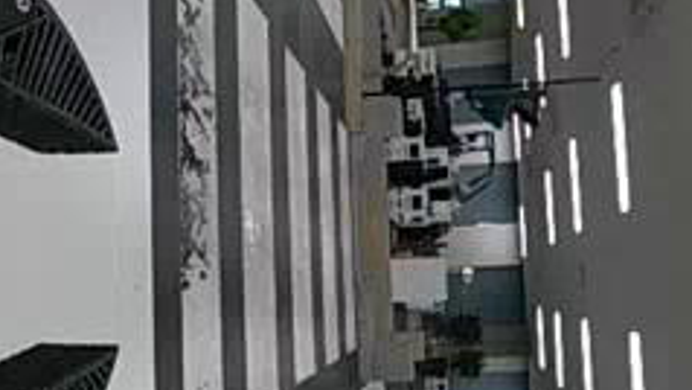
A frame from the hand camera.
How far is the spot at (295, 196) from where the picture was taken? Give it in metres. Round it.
Roughly 4.3 m
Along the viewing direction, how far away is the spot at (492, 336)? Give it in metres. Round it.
Roughly 13.5 m
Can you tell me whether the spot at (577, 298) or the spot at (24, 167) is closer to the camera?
The spot at (24, 167)
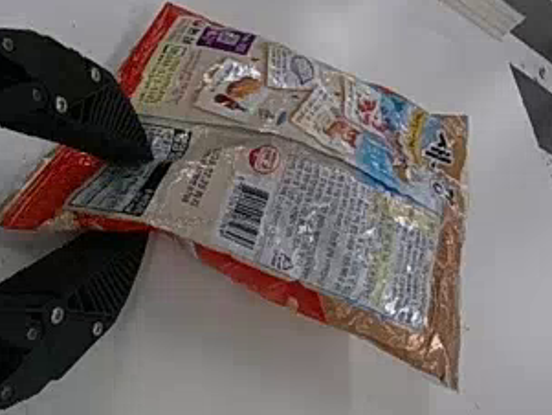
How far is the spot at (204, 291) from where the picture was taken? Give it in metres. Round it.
Roughly 0.2 m
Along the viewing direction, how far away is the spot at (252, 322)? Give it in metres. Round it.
Roughly 0.2 m
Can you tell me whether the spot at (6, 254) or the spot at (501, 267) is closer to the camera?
The spot at (6, 254)
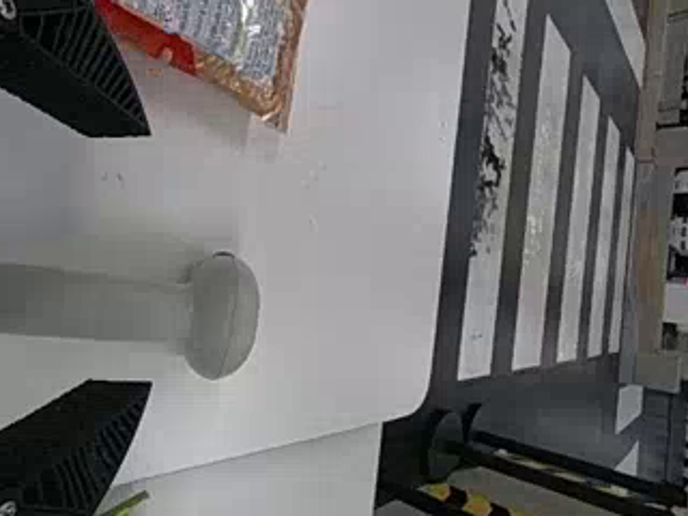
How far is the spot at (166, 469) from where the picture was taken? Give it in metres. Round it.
Roughly 0.3 m
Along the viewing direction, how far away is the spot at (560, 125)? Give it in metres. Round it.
Roughly 3.3 m
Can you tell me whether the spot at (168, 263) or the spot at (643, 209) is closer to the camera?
The spot at (168, 263)
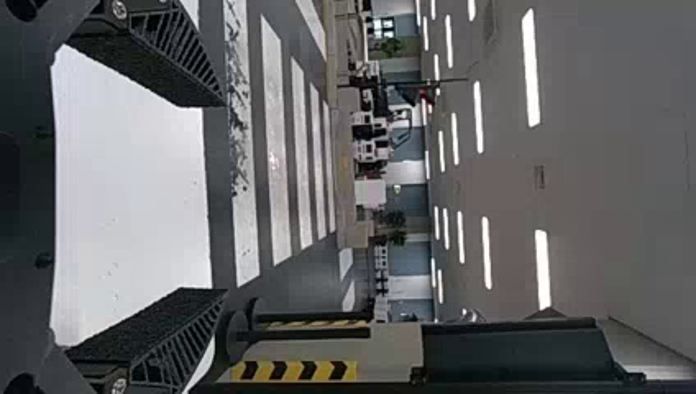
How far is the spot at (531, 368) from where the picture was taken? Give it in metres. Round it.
Roughly 1.4 m
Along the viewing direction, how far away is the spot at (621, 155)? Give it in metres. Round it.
Roughly 2.5 m
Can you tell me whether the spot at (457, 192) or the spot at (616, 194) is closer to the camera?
The spot at (616, 194)
